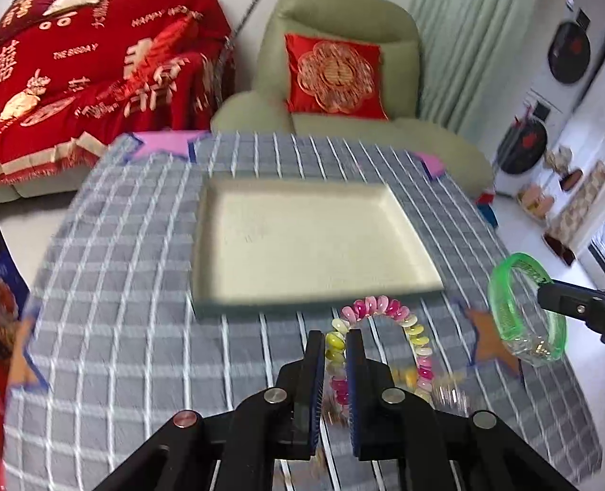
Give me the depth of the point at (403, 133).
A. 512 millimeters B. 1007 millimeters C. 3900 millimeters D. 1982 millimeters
B

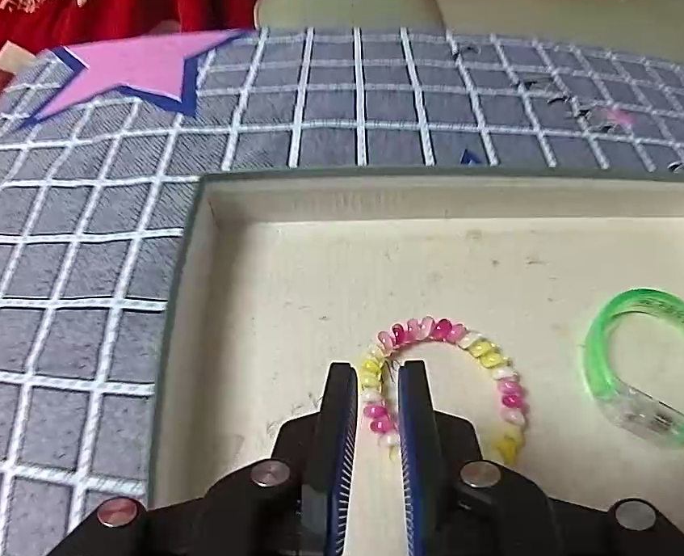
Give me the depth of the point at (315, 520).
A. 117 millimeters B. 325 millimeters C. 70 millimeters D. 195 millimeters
C

